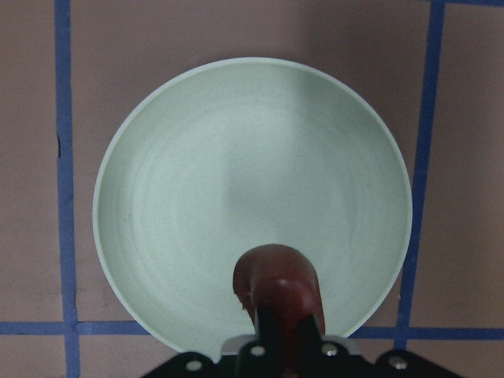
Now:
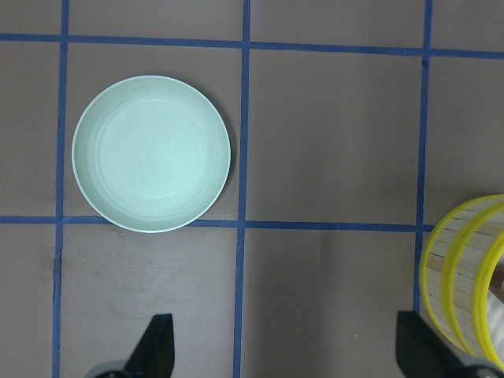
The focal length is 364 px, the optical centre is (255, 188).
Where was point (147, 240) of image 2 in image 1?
hidden
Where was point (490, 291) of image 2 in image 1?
out of view
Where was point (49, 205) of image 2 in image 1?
[50, 302]
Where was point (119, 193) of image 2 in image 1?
[183, 284]
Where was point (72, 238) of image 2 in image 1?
[96, 359]
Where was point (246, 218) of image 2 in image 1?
[411, 324]
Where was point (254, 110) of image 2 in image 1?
[442, 127]
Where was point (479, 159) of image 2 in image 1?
out of view
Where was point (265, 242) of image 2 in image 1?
[441, 362]
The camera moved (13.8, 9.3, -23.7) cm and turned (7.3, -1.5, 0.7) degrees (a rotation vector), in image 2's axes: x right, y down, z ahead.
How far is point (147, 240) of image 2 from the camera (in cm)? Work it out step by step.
Same point in image 1: hidden, so can't triangulate
Depth by eye ≈ 49.0 cm
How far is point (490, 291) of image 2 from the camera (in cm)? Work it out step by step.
Same point in image 1: out of view, so can't triangulate
Depth by eye ≈ 41.0 cm
